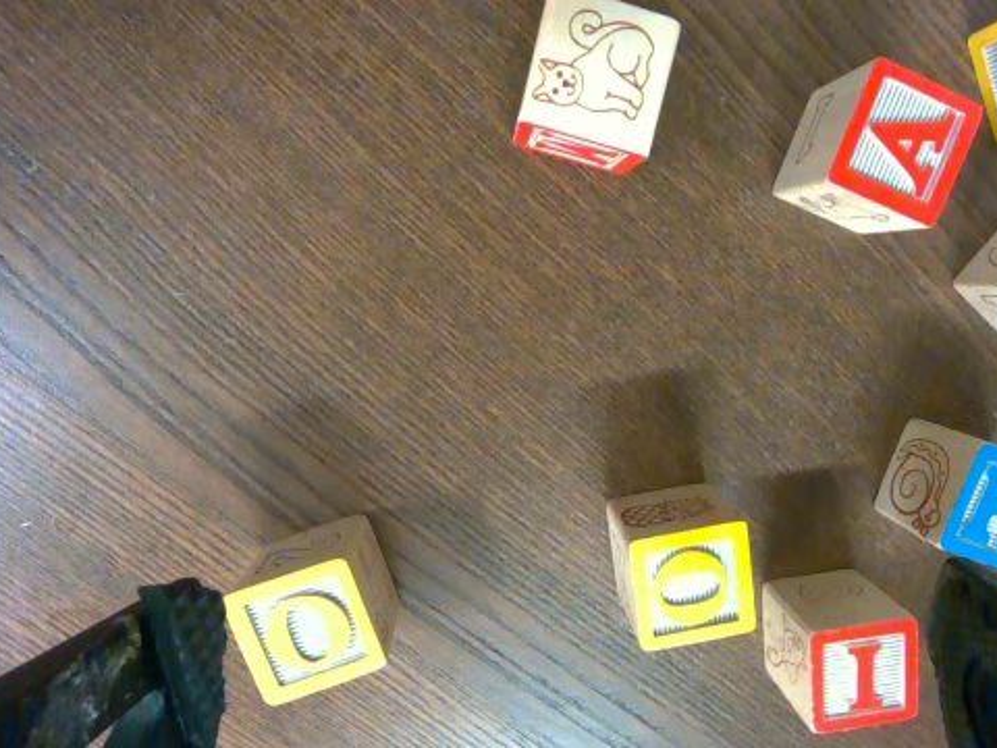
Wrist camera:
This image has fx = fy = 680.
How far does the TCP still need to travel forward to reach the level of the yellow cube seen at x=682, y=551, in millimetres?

I'd say 59 millimetres.

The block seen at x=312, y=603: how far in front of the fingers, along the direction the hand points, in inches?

Something like 1.9 inches.

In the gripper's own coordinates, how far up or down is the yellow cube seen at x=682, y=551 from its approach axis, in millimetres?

Move 39 millimetres down.

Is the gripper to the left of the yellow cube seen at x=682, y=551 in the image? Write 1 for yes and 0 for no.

1

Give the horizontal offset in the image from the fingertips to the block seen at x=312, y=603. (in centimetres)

From here, 5.6 centimetres to the left.

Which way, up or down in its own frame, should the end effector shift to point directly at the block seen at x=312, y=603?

Move down.

